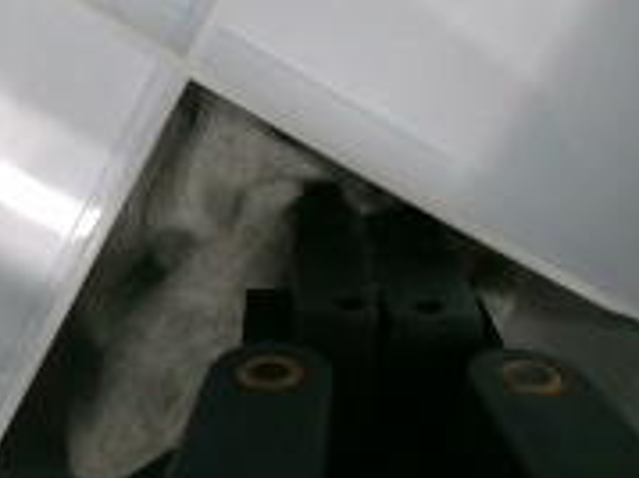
- What's the camera depth reading for the crumpled grey cloth near x=183, y=247 in cm? Format: JSON
- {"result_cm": 10.2}
- What's the camera depth reading for point x=473, y=429 in cm? Format: JSON
- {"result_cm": 7.0}
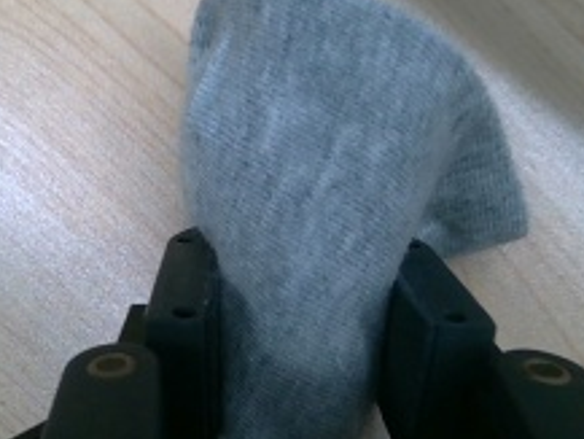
- What's the camera depth reading for the grey sock near x=321, y=243 in cm? Format: JSON
- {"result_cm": 8.0}
- What's the camera depth reading for point x=488, y=219 in cm? Format: JSON
- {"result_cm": 10.3}
